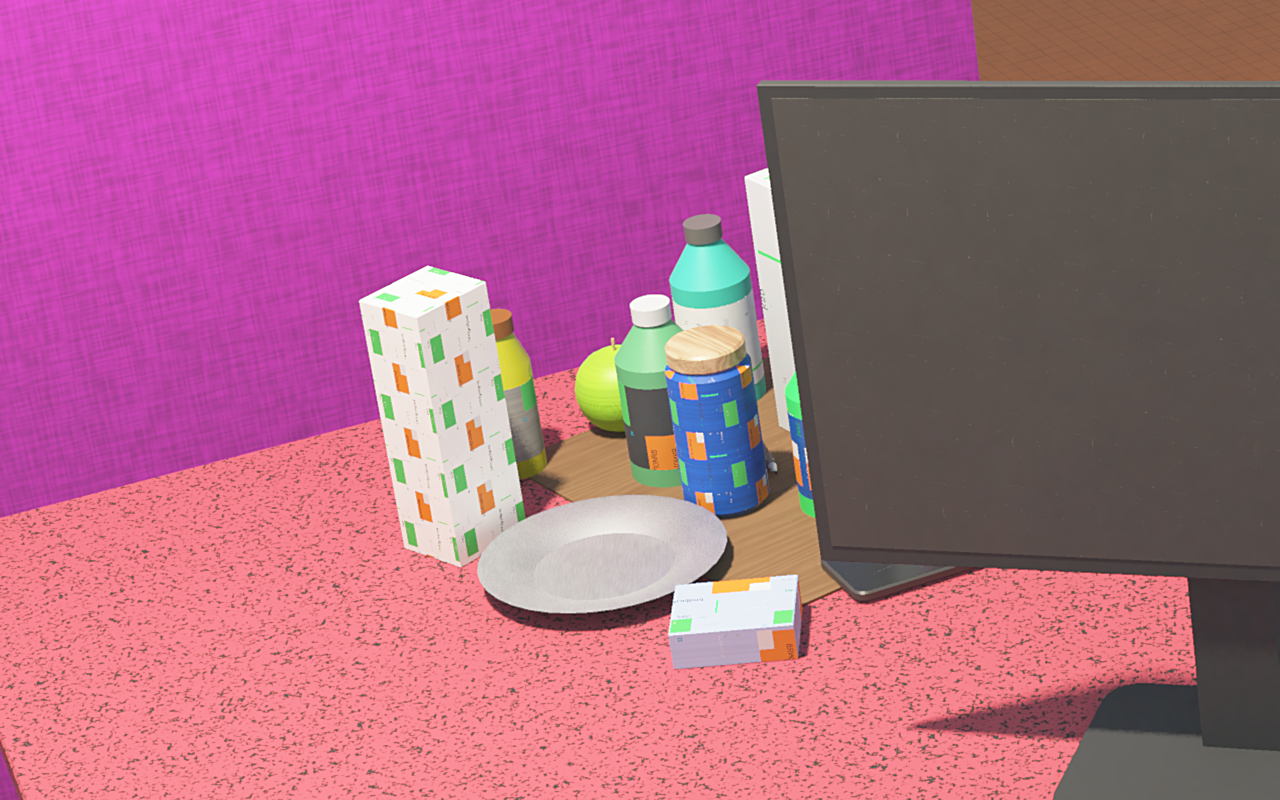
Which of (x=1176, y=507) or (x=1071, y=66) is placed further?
(x=1071, y=66)

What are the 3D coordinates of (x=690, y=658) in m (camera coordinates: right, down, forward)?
(0.035, 0.181, 2.869)

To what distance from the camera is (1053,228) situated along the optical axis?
8.268ft

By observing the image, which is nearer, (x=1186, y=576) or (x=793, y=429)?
(x=1186, y=576)

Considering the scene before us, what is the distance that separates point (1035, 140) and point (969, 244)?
3.39 inches

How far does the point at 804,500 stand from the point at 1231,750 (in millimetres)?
507

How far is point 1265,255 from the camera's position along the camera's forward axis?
2.477 meters

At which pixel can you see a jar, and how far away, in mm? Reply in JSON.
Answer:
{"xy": [716, 420], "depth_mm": 3034}

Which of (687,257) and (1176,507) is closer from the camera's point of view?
(1176,507)

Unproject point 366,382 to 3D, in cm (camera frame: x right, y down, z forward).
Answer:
(-23.6, -1.5, 352.6)

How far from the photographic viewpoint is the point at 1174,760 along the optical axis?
2.648 meters

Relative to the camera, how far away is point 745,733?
2.779 m

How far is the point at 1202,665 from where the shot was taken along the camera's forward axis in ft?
8.635

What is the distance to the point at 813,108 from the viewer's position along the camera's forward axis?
2543 mm

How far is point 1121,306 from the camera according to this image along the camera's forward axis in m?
2.527

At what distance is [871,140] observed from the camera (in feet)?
8.327

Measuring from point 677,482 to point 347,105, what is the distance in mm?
508

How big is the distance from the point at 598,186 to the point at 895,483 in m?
0.937
